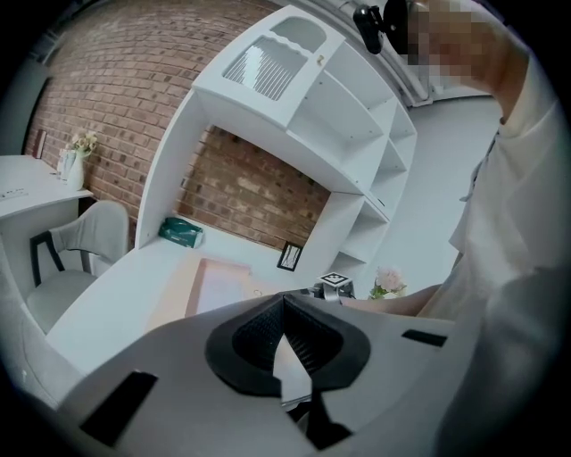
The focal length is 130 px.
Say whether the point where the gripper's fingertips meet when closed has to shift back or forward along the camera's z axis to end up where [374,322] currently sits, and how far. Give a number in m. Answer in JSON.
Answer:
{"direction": "back", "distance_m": 0.057}

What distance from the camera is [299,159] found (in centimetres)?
49.5

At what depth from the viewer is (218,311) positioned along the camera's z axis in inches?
2.75

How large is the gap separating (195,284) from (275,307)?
0.295 m

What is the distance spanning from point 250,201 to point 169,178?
15.08 inches

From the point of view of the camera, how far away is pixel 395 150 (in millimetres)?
502

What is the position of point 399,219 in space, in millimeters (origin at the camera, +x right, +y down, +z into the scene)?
(896, -81, 851)

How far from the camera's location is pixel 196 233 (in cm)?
47.5

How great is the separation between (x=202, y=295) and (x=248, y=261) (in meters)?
0.362

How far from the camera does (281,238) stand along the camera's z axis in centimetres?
79.7

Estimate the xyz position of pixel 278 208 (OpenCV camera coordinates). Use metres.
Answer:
(-0.025, -0.117, 0.736)

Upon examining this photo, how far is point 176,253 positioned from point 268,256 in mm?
430

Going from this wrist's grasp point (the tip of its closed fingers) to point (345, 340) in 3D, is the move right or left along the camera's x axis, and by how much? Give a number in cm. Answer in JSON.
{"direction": "right", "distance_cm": 1.9}

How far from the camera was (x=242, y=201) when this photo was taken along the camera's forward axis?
662 mm

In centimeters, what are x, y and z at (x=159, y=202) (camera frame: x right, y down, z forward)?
(-41.9, -9.3, 35.6)

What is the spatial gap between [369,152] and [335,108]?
0.846 ft

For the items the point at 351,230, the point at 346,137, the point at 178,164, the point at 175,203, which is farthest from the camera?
the point at 351,230

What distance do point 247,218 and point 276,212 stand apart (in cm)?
15.8

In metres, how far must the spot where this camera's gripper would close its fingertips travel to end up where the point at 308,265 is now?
0.605

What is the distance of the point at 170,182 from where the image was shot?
38.6cm

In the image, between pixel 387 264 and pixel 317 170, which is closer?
pixel 317 170

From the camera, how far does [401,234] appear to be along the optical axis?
814 mm

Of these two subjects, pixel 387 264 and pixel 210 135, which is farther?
pixel 387 264

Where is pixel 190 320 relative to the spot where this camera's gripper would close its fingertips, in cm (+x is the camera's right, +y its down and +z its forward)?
(-5.7, -0.5, -5.5)

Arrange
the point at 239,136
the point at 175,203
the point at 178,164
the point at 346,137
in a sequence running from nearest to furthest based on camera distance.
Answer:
the point at 178,164
the point at 239,136
the point at 175,203
the point at 346,137

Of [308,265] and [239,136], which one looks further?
[308,265]

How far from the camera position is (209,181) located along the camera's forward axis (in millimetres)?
582
